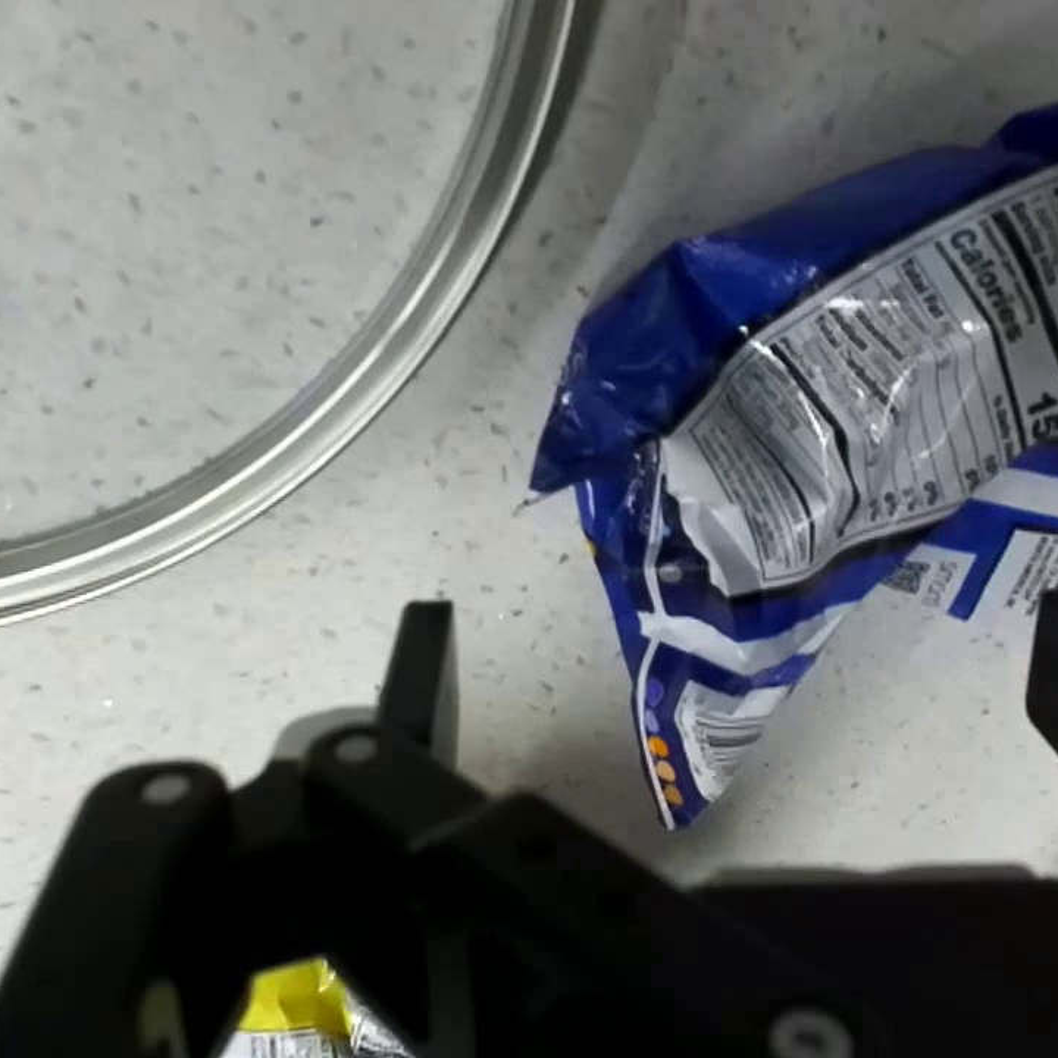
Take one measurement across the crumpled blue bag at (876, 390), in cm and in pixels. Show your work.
True size ≈ 9.3 cm
Endpoints: (801, 197), (966, 618)
Size in pixels = √((966 - 801)² + (618 - 197)²) = 452 px
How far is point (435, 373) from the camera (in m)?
0.222
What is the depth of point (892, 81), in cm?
21.1
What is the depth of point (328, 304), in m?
0.210
